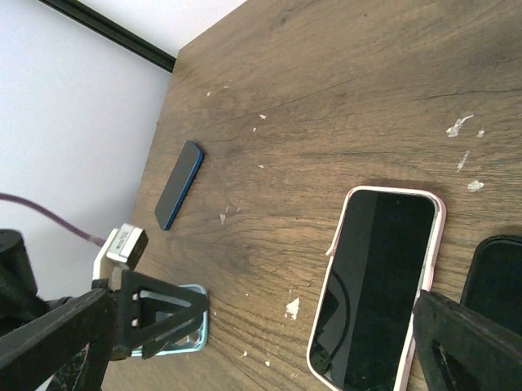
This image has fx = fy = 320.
Which way should the wrist camera pan, left or right, to push the smaller black phone @ (492, 293) out of the image soonest?
left
If the picture stays fixed, which way must the frame move to put the phone case @ (426, 274) in the centre, left or right?
right
